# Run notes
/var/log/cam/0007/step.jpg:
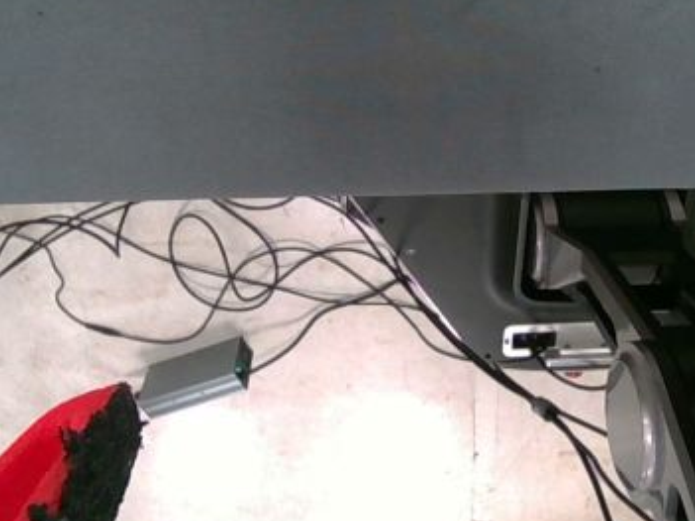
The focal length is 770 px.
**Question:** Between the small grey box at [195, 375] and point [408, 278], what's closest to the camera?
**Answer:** Point [408, 278].

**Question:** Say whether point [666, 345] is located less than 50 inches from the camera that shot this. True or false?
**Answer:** True.

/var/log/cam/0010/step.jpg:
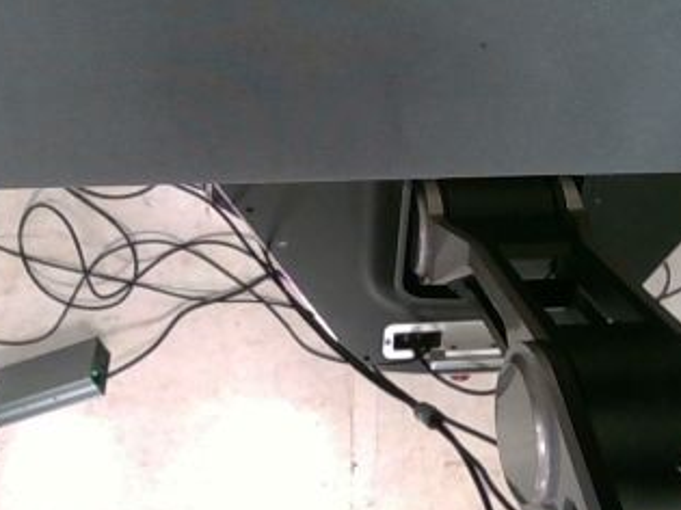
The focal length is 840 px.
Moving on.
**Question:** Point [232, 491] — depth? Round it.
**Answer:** About 62 inches.

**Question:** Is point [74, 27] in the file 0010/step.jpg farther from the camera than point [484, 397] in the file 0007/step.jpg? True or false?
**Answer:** False.

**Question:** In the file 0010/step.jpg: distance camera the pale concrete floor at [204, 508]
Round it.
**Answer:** About 63 inches.

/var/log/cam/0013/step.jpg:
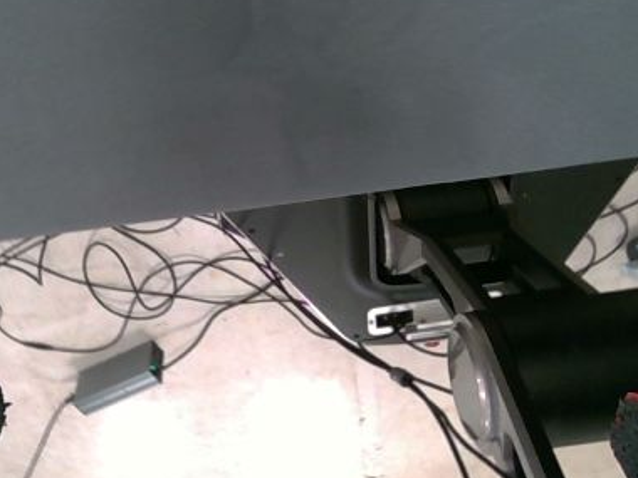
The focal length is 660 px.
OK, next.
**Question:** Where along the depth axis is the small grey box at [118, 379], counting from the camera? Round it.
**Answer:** About 52 inches.

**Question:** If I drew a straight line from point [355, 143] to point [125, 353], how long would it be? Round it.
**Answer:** About 49 inches.

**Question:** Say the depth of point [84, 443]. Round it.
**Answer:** About 59 inches.

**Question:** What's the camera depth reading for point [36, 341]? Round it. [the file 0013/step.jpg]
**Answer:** About 52 inches.

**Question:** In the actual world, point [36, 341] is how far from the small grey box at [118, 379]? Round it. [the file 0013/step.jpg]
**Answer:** About 8 inches.

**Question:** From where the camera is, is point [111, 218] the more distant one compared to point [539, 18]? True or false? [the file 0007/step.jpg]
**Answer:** True.

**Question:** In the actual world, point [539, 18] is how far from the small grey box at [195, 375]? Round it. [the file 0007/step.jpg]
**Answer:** About 49 inches.

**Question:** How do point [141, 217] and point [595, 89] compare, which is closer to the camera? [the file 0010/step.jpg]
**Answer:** Point [595, 89].

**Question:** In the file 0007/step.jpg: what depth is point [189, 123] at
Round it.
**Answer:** About 9 inches.

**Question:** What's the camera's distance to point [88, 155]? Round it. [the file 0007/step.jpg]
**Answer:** About 9 inches.

